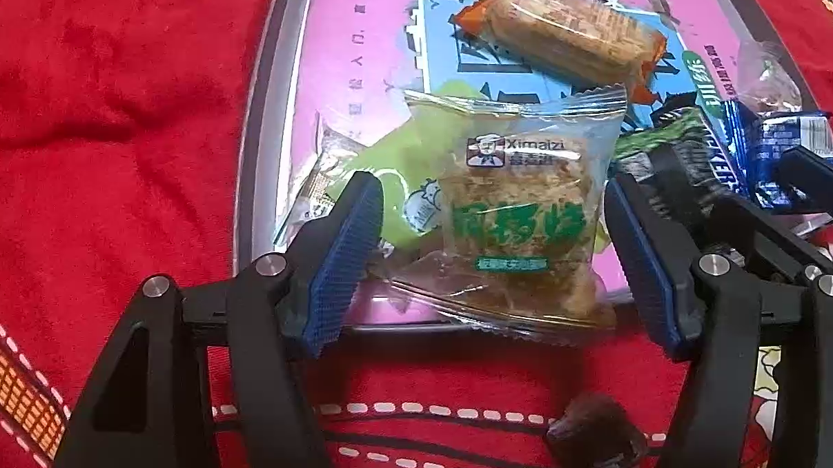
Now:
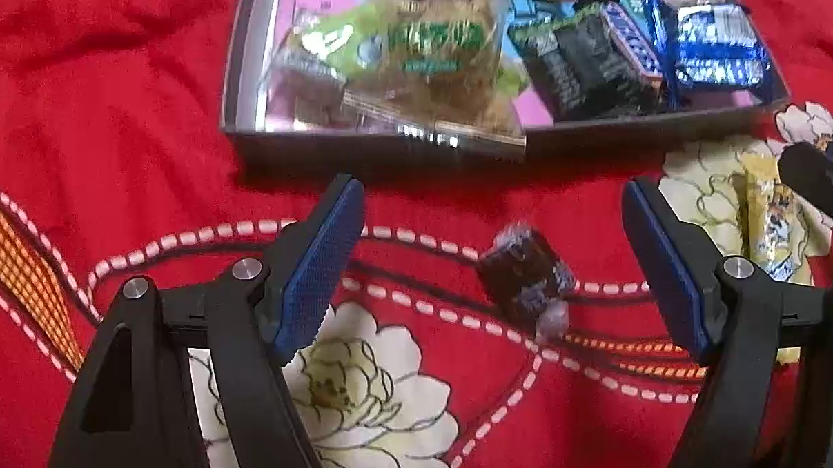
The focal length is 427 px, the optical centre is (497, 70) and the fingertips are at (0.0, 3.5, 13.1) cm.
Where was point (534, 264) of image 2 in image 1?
[609, 435]
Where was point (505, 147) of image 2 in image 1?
[591, 332]
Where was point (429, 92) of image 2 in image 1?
[506, 280]
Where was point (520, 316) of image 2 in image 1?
out of view
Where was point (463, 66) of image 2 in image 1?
[554, 261]
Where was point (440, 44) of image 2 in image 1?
[526, 235]
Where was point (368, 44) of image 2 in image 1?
[418, 199]
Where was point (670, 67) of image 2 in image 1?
[751, 189]
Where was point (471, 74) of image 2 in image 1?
[562, 265]
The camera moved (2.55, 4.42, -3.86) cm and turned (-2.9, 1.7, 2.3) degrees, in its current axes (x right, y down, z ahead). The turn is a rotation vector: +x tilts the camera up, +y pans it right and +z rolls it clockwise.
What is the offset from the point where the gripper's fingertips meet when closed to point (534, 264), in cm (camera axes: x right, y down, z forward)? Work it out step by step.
Same point in image 1: (609, 435)
Lens distortion: too large to triangulate
Estimated depth ~ 13.9 cm
Right of the camera ~ 1.3 cm
Down from the camera ~ 6.8 cm
Offset = (right, down, depth) - fingertips = (1.3, 6.8, 13.9) - (0.0, 3.5, 13.1) = (1.3, 3.3, 0.8) cm
Is that point where the fingertips would close? no
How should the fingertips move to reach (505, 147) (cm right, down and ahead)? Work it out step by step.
Same point in image 1: (591, 332)
Lens distortion: too large to triangulate
Estimated depth ~ 15.0 cm
Right of the camera = (x - centre x) * depth / focal length = (505 - 497) * 15.0 / 427 = 0.3 cm
Down from the camera = (y - centre y) * depth / focal length = (147 - 70) * 15.0 / 427 = 2.7 cm
Offset = (right, down, depth) - fingertips = (0.3, 2.7, 15.0) - (0.0, 3.5, 13.1) = (0.3, -0.8, 1.9) cm
Is that point where the fingertips would close? no
